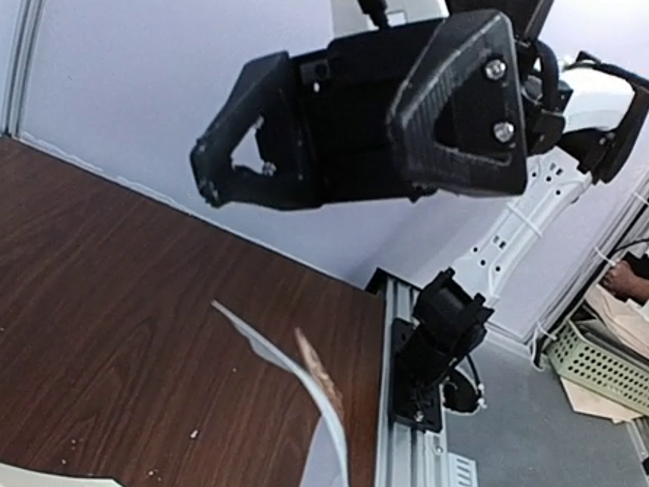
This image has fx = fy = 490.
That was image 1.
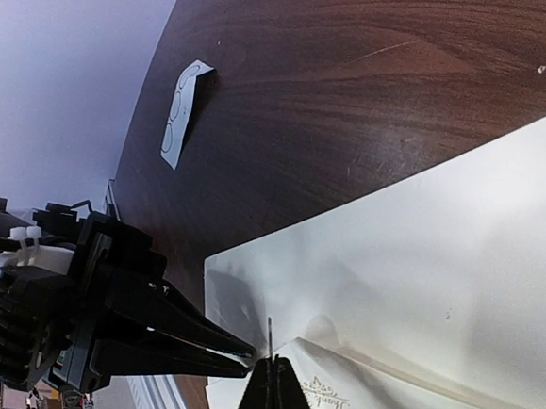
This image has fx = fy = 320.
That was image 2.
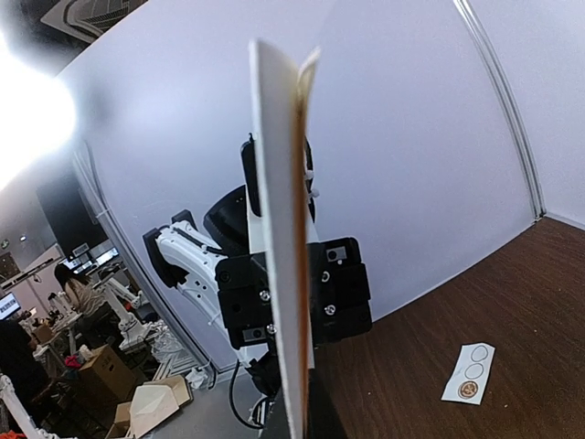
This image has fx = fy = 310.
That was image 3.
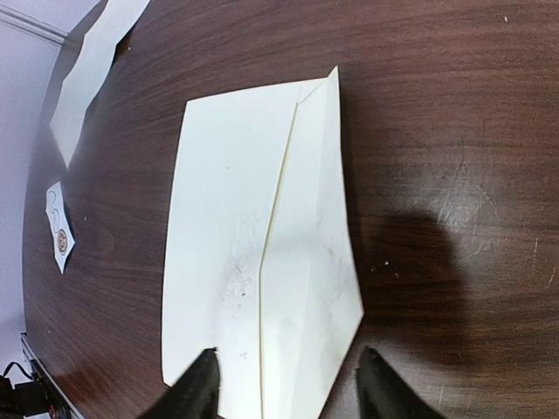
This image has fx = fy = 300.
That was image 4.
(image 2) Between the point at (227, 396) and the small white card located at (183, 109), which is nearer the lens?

point at (227, 396)

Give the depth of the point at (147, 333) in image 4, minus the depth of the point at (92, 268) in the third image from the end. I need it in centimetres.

6.5

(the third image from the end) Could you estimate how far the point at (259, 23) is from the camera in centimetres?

22.7

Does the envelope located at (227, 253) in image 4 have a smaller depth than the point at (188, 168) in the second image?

Yes.

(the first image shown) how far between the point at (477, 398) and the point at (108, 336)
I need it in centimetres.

47.1

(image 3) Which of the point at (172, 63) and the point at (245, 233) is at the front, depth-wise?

point at (245, 233)

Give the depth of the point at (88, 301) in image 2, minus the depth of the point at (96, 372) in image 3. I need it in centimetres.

-197.9

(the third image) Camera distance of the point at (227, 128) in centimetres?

62.9

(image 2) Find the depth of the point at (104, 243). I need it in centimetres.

15.0

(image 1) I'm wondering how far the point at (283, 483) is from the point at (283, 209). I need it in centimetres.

32.6

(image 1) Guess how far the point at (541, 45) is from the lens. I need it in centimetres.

26.4

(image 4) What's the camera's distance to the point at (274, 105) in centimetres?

17.0

